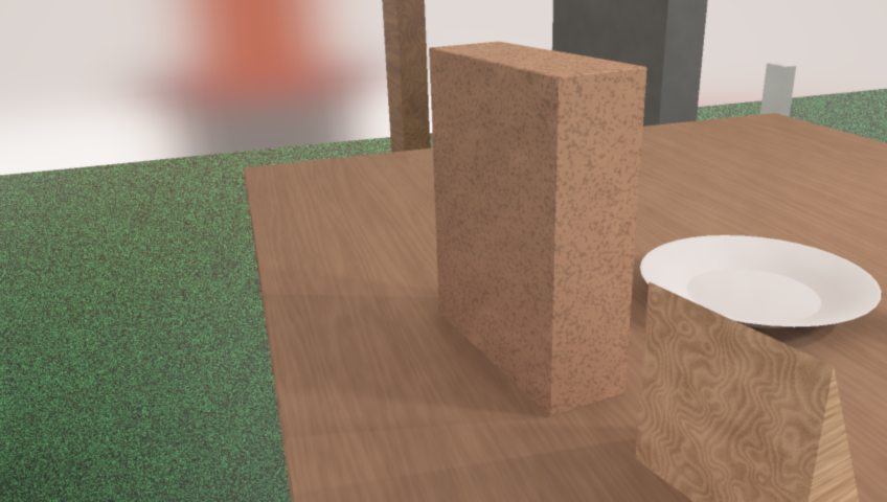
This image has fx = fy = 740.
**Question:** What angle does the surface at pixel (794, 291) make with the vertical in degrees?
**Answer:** Approximately 90°

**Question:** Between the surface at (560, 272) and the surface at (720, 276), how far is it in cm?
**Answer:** Approximately 30.2 centimeters

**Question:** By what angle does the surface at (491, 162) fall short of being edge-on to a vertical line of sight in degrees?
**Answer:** Approximately 0°

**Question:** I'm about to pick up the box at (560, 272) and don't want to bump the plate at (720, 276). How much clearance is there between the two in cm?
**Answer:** Approximately 9.9 centimeters

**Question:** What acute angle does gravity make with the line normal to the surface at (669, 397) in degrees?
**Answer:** Approximately 90°

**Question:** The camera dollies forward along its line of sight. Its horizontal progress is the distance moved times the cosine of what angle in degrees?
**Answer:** Approximately 22°

